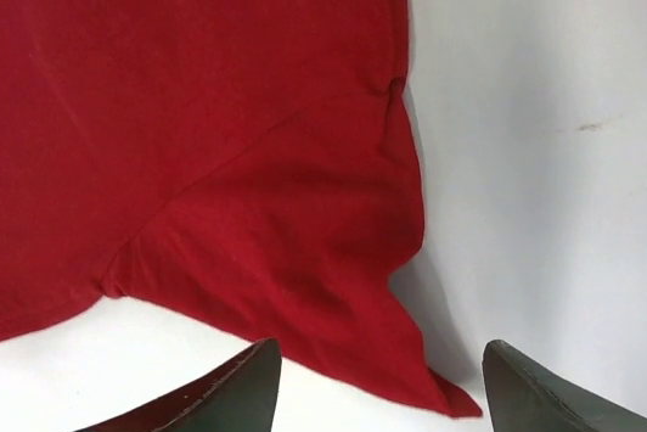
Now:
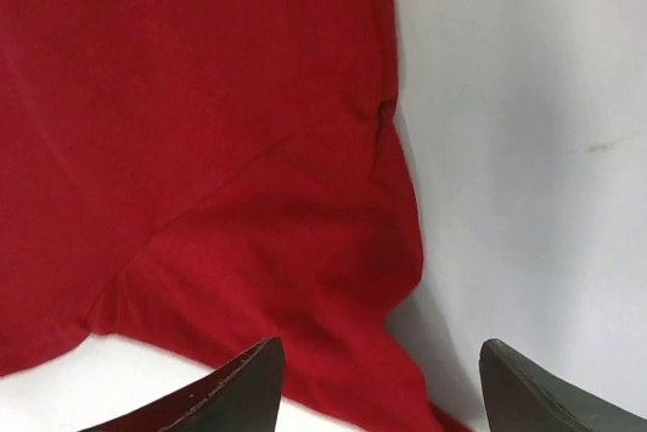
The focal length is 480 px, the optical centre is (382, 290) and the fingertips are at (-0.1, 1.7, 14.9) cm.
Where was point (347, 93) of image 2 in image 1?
[360, 69]
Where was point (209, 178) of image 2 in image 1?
[227, 146]
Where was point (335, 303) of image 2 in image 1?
[341, 268]
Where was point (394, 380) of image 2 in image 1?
[393, 339]
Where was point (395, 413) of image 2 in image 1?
[393, 372]
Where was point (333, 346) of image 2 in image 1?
[338, 309]
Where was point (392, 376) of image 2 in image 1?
[391, 335]
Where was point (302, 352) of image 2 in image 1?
[307, 315]
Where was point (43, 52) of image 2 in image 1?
[71, 22]
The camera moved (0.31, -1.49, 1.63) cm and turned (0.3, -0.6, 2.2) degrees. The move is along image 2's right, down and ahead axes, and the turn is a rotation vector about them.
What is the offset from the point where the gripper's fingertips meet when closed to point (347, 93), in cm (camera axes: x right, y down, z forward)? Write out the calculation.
Match in image 1: (360, 69)
Lens distortion: small
Corrected for the turn = (360, 69) rotated by (-0.3, 0.6, -2.2) degrees = (357, 73)
Disparity in y = 73 - 93 = -20 px
Pixels from centre = 73 - 290 = -217 px
Depth = (focal length · move down - pixels from centre · move ahead) / disparity = (480 · (-1.49) - (-217) · 1.63) / (-20) = (-715.2 - (-353.71)) / (-20) = -361.49 / (-20) = 18.1 cm
Right of the camera = (x - centre x) · depth / focal length = (347 - 382) · 18.1 / 480 = -1.3 cm
Down from the camera = (y - centre y) · depth / focal length = (93 - 290) · 18.1 / 480 = -7.4 cm
Offset = (right, down, depth) - fingertips = (-1.3, -7.4, 18.1) - (-0.1, 1.7, 14.9) = (-1.2, -9.1, 3.2) cm
Between the fingers? no
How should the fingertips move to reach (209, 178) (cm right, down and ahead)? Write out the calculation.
Match in image 1: (227, 146)
Lens distortion: small
Corrected for the turn = (227, 146) rotated by (-0.3, 0.6, -2.2) degrees = (227, 155)
Disparity in y = 155 - 178 = -23 px
Pixels from centre = 155 - 290 = -135 px
Depth = (focal length · move down - pixels from centre · move ahead) / disparity = (480 · (-1.49) - (-135) · 1.63) / (-23) = (-715.2 - (-220.05)) / (-23) = -495.15 / (-23) = 21.5 cm
Right of the camera = (x - centre x) · depth / focal length = (209 - 382) · 21.5 / 480 = -7.7 cm
Down from the camera = (y - centre y) · depth / focal length = (178 - 290) · 21.5 / 480 = -5.0 cm
Offset = (right, down, depth) - fingertips = (-7.7, -5.0, 21.5) - (-0.1, 1.7, 14.9) = (-7.6, -6.7, 6.6) cm
Between the fingers? no
